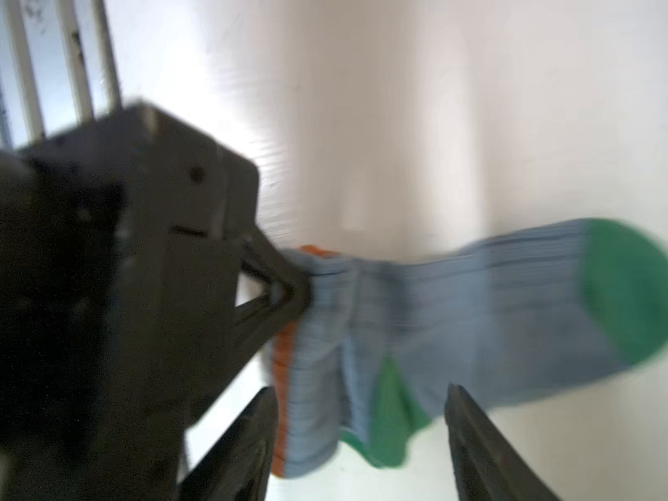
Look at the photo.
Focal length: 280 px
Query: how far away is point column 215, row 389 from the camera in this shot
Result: about 77 mm
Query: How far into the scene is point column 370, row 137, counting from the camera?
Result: about 157 mm
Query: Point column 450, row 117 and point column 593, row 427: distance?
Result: about 191 mm
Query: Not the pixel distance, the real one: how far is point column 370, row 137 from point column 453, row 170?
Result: about 50 mm
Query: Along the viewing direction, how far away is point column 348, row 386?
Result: about 152 mm
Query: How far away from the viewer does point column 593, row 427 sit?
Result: about 154 mm
